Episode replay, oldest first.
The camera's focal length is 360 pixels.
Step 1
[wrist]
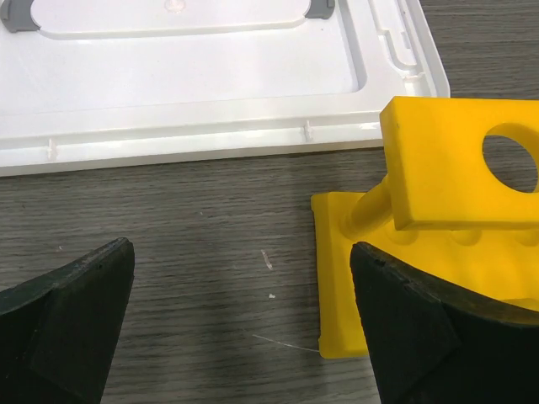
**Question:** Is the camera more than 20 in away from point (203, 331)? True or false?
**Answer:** false

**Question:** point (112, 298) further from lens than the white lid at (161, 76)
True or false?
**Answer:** false

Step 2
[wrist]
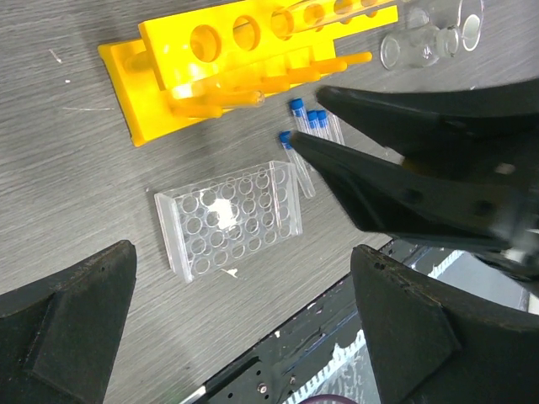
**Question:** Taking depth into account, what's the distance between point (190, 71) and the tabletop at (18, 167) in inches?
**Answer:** about 5.6 in

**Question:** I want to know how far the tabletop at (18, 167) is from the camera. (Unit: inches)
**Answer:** about 9.7 in

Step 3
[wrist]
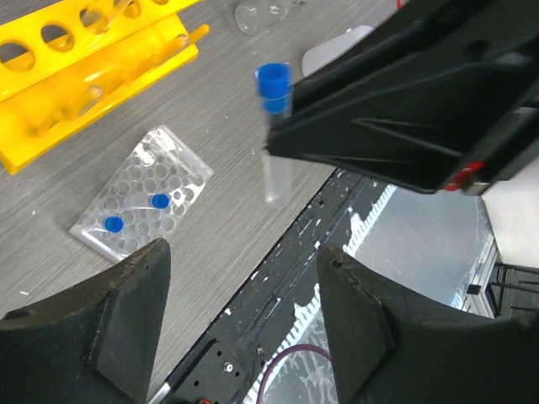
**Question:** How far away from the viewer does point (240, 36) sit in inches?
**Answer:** about 18.6 in

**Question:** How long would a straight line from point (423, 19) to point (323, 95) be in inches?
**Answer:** about 1.8 in

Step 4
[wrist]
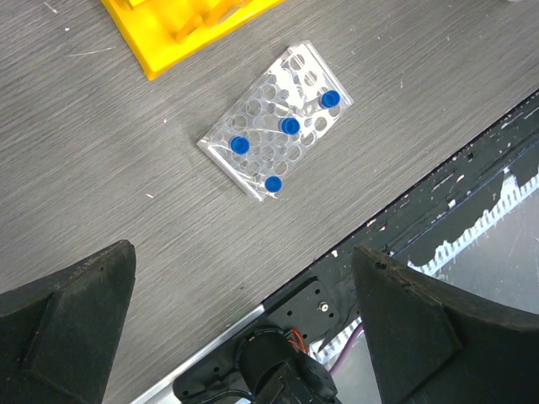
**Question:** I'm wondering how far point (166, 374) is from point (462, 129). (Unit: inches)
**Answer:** about 17.7 in

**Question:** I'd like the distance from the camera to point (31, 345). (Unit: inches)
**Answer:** about 3.0 in

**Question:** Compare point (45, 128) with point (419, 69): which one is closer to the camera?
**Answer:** point (45, 128)

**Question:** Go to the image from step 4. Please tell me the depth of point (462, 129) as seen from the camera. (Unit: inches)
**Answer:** about 18.1 in

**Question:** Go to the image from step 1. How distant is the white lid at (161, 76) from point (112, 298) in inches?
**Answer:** about 5.3 in

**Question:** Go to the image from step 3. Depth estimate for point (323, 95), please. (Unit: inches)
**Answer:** about 6.2 in

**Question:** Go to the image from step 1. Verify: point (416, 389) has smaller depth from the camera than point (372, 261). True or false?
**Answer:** true

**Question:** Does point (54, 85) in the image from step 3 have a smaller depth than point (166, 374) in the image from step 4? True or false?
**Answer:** true

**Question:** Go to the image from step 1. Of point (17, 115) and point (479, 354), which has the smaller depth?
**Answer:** point (479, 354)

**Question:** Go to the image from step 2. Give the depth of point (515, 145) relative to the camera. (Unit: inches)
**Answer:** about 7.1 in

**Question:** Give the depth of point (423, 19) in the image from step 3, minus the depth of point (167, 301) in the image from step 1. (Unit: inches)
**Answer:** -1.0 in

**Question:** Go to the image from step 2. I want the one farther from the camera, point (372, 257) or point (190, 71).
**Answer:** point (190, 71)

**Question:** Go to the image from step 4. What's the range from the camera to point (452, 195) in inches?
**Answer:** about 18.9 in

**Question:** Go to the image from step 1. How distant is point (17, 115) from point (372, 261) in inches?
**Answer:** about 7.3 in

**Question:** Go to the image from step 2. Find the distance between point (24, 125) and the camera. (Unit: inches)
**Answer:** about 9.6 in

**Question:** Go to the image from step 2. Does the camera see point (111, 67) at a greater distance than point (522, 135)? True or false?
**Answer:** true

